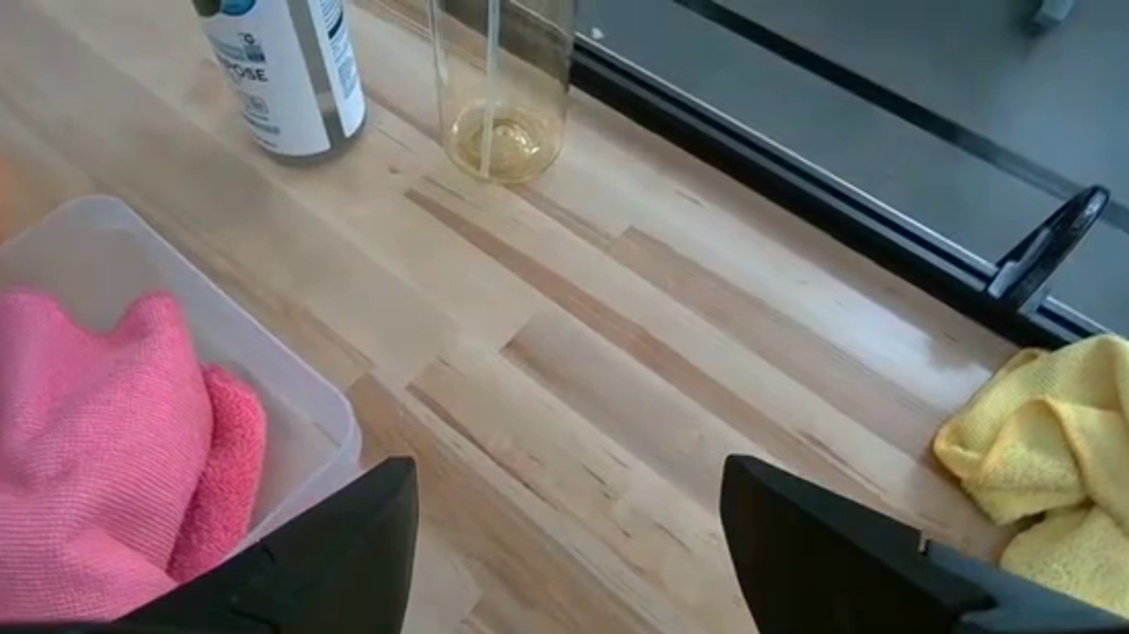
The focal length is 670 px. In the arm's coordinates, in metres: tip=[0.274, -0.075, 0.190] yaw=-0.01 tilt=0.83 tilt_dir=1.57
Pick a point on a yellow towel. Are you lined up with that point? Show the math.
Yellow towel: pixel (1047, 448)
Spot straight below the gripper: (544, 629)
Offset right in the image ≈ 0.230 m
Offset up in the image ≈ 0.074 m
Image right, in the arm's axes = (cos(yaw), sin(yaw)) = (cos(-0.01), sin(-0.01)) = (1.000, -0.010)
Image up, in the arm's axes = (-sin(yaw), cos(yaw)) = (0.010, 1.000)
Move = offset right × image right + offset up × image up = 0.230 × (1.000, -0.010) + 0.074 × (0.010, 1.000) = (0.231, 0.072) m
Goal = tip + move = (0.274, -0.075) + (0.231, 0.072) = (0.505, -0.003) m
Length of the move = √(0.231² + 0.072²) = 0.242 m
Lined up (within 0.02 m)? 0.242 ≥ 0.02, so no
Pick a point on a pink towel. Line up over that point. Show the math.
Pink towel: pixel (54, 495)
Spot straight below the gripper: (544, 629)
Offset right in the image ≈ -0.170 m
Offset up in the image ≈ 0.032 m
Image right, in the arm's axes = (cos(yaw), sin(yaw)) = (cos(-0.01), sin(-0.01)) = (1.000, -0.010)
Image up, in the arm's axes = (-sin(yaw), cos(yaw)) = (0.010, 1.000)
Move = offset right × image right + offset up × image up = -0.170 × (1.000, -0.010) + 0.032 × (0.010, 1.000) = (-0.170, 0.034) m
Goal = tip + move = (0.274, -0.075) + (-0.170, 0.034) = (0.104, -0.041) m
Length of the move = √((-0.170)² + 0.034²) = 0.173 m
Lined up to begin with (within 0.02 m)? 0.173 ≥ 0.02, so no
